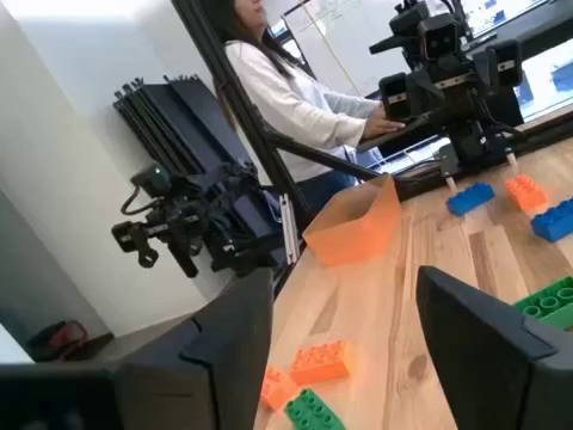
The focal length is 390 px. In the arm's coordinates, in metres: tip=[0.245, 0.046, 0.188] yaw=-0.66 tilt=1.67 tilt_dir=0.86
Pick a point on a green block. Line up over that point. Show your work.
Green block: pixel (566, 303)
Going straight down, the gripper lands: below the image
Offset right in the image ≈ 0.130 m
Offset up in the image ≈ 0.180 m
Image right, in the arm's axes = (cos(yaw), sin(yaw)) = (cos(-0.66), sin(-0.66)) = (0.790, -0.613)
Image up, in the arm's axes = (-sin(yaw), cos(yaw)) = (0.613, 0.790)
Move = offset right × image right + offset up × image up = 0.130 × (0.790, -0.613) + 0.180 × (0.613, 0.790) = (0.213, 0.063) m
Target = tip + move = (0.245, 0.046) + (0.213, 0.063) = (0.458, 0.109) m
Length of the move = √(0.213² + 0.063²) = 0.222 m
Lined up before moving (within 0.02 m)? 0.222 ≥ 0.02, so no
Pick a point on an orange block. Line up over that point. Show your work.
Orange block: pixel (322, 363)
Going straight down, the gripper lands: below the image
Offset right in the image ≈ -0.088 m
Offset up in the image ≈ 0.243 m
Image right, in the arm's axes = (cos(yaw), sin(yaw)) = (cos(-0.66), sin(-0.66)) = (0.790, -0.613)
Image up, in the arm's axes = (-sin(yaw), cos(yaw)) = (0.613, 0.790)
Move = offset right × image right + offset up × image up = -0.088 × (0.790, -0.613) + 0.243 × (0.613, 0.790) = (0.079, 0.246) m
Target = tip + move = (0.245, 0.046) + (0.079, 0.246) = (0.324, 0.292) m
Length of the move = √(0.079² + 0.246²) = 0.258 m
Lined up before moving (within 0.02 m)? 0.258 ≥ 0.02, so no
